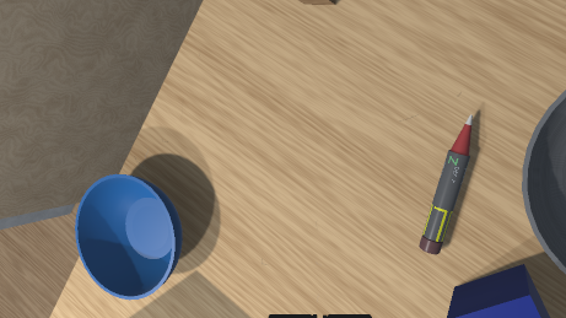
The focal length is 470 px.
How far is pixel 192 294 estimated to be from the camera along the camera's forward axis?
0.433m

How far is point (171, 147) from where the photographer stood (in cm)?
43.0

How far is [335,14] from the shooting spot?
1.160ft

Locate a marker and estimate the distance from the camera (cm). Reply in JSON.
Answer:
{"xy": [447, 192], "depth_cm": 31.5}

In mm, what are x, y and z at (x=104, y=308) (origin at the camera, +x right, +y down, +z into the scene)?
(-175, 147, 480)

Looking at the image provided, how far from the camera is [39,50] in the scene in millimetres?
622

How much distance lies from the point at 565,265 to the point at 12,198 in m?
0.745

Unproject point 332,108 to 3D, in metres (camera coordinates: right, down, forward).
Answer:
(0.038, -0.039, 0.361)

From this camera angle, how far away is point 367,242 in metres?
0.358

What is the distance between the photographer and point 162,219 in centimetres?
43.5

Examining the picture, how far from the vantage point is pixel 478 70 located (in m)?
0.314

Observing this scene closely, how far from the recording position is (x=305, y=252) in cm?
38.2

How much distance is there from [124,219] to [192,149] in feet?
0.328
